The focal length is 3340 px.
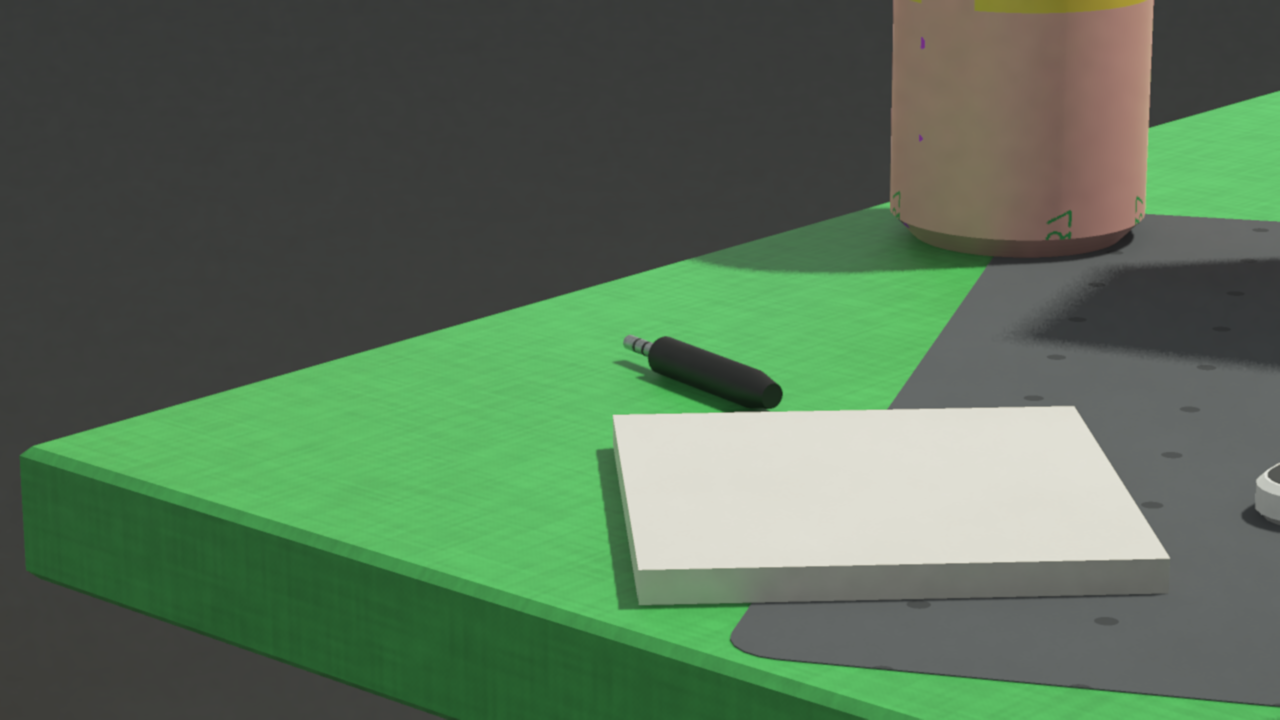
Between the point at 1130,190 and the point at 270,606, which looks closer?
the point at 270,606

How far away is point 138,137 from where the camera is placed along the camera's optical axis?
4.142 meters

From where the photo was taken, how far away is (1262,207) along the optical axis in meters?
0.912

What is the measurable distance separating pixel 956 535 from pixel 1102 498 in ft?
0.122

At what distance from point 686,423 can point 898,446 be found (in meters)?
0.046

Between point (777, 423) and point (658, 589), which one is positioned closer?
point (658, 589)

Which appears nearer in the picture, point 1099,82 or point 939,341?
point 939,341

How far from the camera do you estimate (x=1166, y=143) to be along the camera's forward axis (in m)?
0.993

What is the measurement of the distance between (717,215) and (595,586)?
3.119 m

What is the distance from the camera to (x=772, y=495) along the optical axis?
64.8cm

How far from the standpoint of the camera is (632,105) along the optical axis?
432.4cm

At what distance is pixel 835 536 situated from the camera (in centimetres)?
62.4

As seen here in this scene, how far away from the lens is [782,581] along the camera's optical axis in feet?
1.997

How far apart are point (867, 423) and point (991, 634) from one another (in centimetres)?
10.8

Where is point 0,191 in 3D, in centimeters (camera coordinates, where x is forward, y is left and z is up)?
(385.6, 73.9, 19.5)

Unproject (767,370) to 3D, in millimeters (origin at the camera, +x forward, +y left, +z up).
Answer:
(759, -29, -2)

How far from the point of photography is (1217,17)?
16.203 ft
